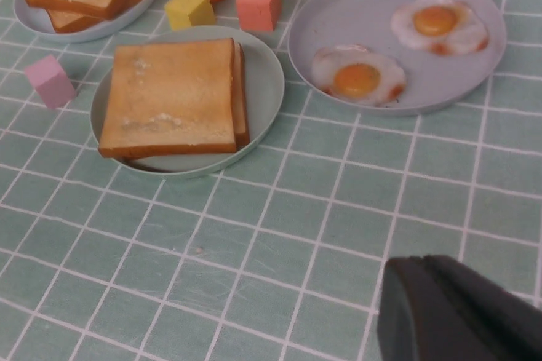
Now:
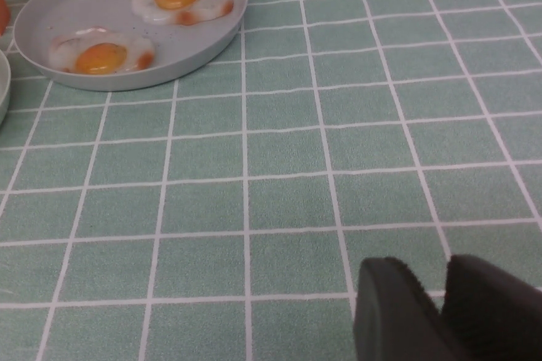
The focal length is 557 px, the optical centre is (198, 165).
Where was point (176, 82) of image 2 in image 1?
[419, 117]
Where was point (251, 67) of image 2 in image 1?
[492, 117]
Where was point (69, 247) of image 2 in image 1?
[316, 248]
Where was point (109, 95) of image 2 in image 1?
[359, 115]
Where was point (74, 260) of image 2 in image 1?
[319, 260]
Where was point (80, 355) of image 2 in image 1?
[318, 333]
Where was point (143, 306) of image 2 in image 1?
[366, 313]
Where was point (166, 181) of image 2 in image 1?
[397, 213]
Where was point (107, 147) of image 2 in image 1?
[351, 168]
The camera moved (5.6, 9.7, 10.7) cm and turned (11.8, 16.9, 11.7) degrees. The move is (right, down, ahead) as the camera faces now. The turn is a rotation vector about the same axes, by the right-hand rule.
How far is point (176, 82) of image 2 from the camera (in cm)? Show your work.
Same point in image 1: (419, 117)
Lens distortion: small
Without the rotation = (419, 117) rotated by (-11.8, -16.9, -11.7) degrees = (243, 207)
Parallax in y = 207 - 82 = 125 px
Pixels from centre = 207 - 165 = 42 px
Depth = (focal length · move down - pixels from centre · move ahead) / parallax = (557 · 9.7 - 42 · 10.7) / 125 = (5402.9 - 449.4) / 125 = 4953.5 / 125 = 39.6 cm
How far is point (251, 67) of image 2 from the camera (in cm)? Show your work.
Same point in image 1: (492, 117)
Lens distortion: small
Without the rotation = (492, 117) rotated by (-11.8, -16.9, -11.7) degrees = (302, 194)
Parallax in y = 194 - 67 = 127 px
Pixels from centre = 194 - 165 = 29 px
Depth = (focal length · move down - pixels from centre · move ahead) / parallax = (557 · 9.7 - 29 · 10.7) / 127 = (5402.9 - 310.3) / 127 = 5092.6 / 127 = 40.1 cm
